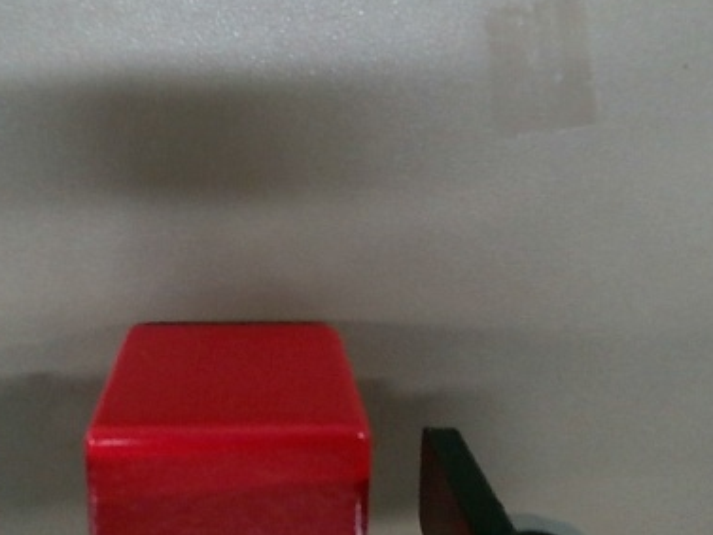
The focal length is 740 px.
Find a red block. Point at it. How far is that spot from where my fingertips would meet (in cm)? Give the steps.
Where the fingertips would meet: pixel (207, 444), depth ≈ 16.4 cm
Red block: pixel (229, 433), depth ≈ 12.6 cm
Ahead = object depth - fingertip depth = 12.6 - 16.4 = -3.8 cm
Right of the fingertips ≈ 0.6 cm
Down from the fingertips ≈ -1.6 cm
Total distance = √(ahead² + right² + down²) = √((-3.8)² + 0.6² + (-1.6)²) = 4.2 cm
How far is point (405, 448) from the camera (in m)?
0.17
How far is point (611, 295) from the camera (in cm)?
17.0
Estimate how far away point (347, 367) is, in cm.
15.0
